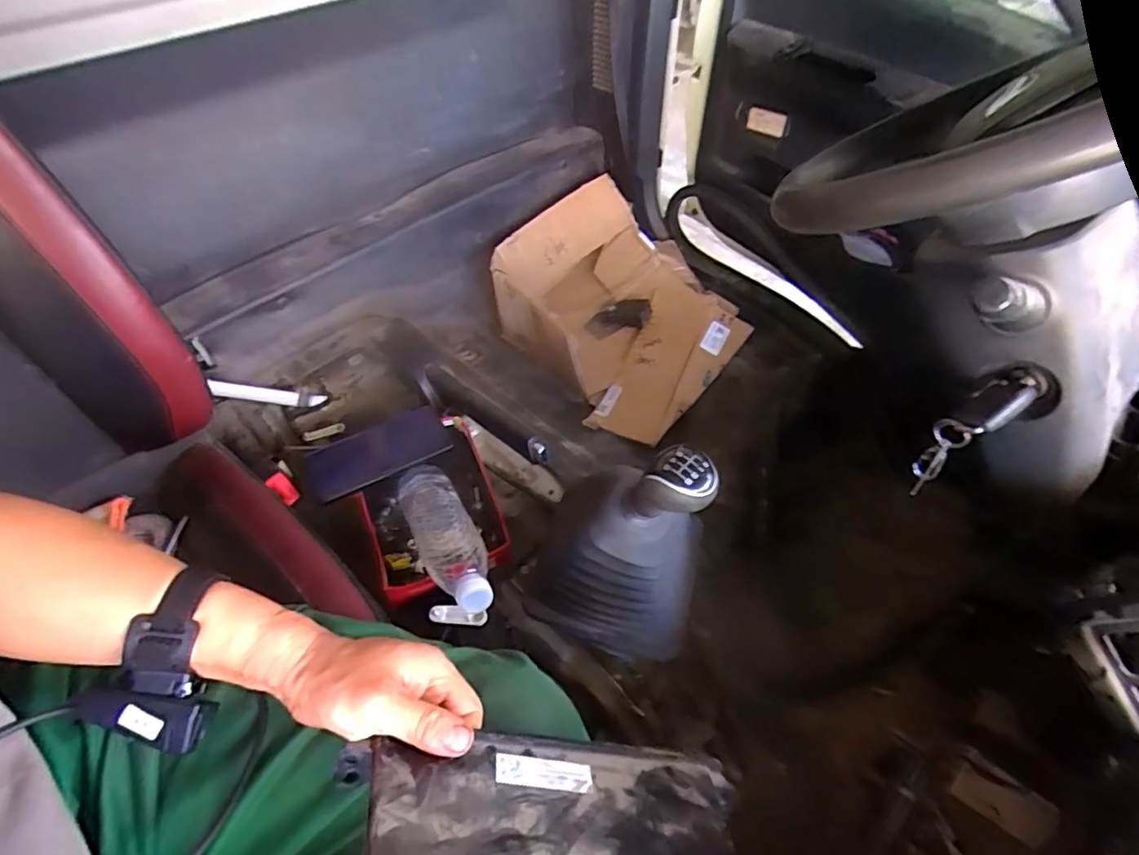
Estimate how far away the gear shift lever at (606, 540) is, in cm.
49.3
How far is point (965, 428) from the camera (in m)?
0.490
